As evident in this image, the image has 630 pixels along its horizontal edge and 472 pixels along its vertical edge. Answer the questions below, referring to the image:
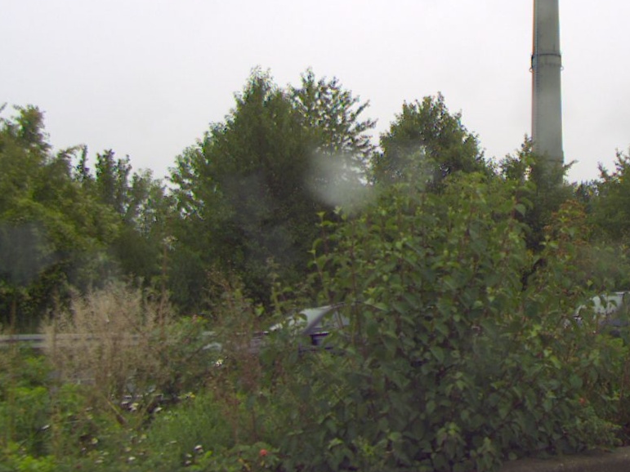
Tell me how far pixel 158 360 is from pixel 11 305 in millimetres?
19637

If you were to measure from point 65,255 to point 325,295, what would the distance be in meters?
20.7

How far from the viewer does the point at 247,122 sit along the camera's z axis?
84.8 ft

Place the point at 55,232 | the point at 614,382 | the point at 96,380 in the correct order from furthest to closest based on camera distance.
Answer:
the point at 55,232
the point at 96,380
the point at 614,382

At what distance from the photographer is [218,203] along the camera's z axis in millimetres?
25214

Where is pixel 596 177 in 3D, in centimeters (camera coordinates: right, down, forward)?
(1515, -304, 4253)

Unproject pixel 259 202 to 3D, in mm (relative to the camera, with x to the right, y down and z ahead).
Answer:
(-1726, -996, 25856)

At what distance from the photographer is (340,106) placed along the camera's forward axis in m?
35.6

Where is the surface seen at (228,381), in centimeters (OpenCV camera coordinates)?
(-48, 79, 453)

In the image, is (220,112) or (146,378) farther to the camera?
(220,112)

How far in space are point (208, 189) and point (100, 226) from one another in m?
3.55

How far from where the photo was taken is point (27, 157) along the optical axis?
27891 mm

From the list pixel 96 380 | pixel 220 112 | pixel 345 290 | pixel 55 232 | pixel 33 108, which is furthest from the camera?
pixel 33 108

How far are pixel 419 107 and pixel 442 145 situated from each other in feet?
9.46

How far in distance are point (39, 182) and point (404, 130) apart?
68.1ft

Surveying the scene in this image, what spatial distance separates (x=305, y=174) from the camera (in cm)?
2626

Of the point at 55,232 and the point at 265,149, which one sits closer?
the point at 55,232

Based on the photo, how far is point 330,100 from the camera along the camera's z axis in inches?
1390

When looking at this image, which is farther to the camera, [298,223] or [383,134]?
[383,134]

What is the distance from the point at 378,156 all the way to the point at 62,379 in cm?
3267

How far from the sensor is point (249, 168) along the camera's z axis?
26370 millimetres

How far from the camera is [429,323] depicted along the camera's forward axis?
2.99m

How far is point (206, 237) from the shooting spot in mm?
26060
